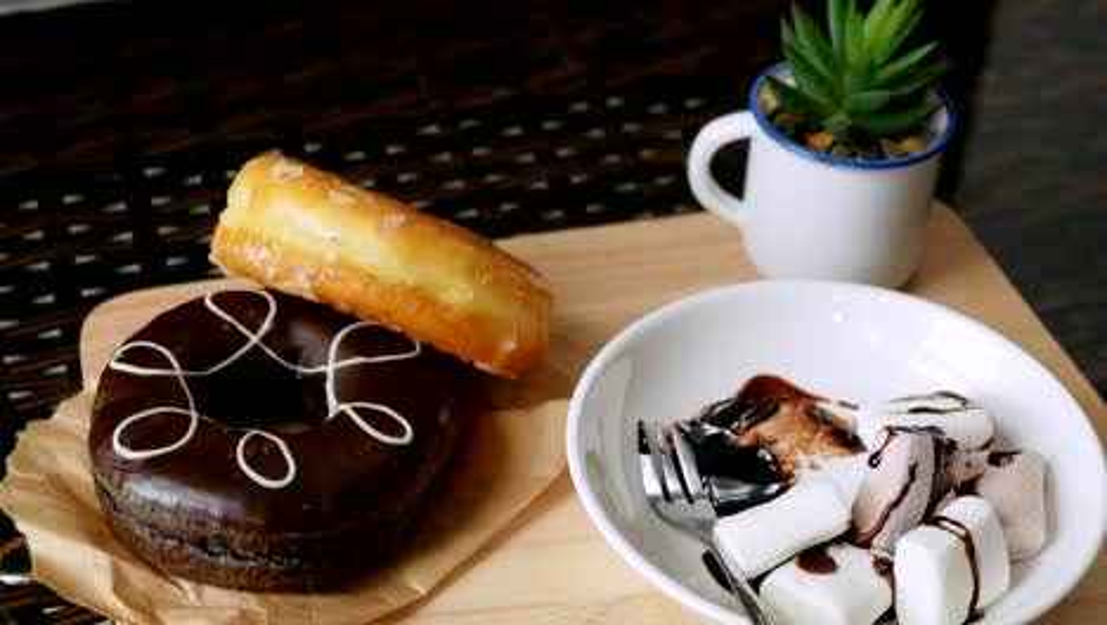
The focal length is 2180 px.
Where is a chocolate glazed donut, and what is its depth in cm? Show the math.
Location: (270, 439)
Opposite edges: (91, 453), (460, 420)
Span in pixels = √((460 - 91)² + (453 - 420)²) = 370 px
Real span ≈ 9.1 cm
Distance from the camera = focal length · real span / span in pixels = 2180 · 9.1 / 370 = 53.6 cm
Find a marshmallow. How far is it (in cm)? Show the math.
Location: (784, 526)
Opposite edges: (724, 550), (843, 503)
Span in pixels = √((843 - 724)² + (550 - 503)²) = 128 px
Real span ≈ 3.0 cm
Distance from the camera = focal length · real span / span in pixels = 2180 · 3.0 / 128 = 51.1 cm
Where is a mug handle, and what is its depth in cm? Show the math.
Location: (706, 157)
Opposite edges: (713, 211), (722, 117)
Span in pixels = √((722 - 713)² + (211 - 117)²) = 94 px
Real span ≈ 2.7 cm
Distance from the camera = focal length · real span / span in pixels = 2180 · 2.7 / 94 = 62.6 cm
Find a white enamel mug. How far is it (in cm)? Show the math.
Location: (821, 200)
Opposite edges: (689, 169), (926, 223)
Span in pixels = √((926 - 689)² + (223 - 169)²) = 243 px
Real span ≈ 6.7 cm
Distance from the camera = focal length · real span / span in pixels = 2180 · 6.7 / 243 = 60.1 cm
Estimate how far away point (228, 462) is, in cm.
52.6
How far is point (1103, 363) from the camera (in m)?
0.641
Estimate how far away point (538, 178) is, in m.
0.681
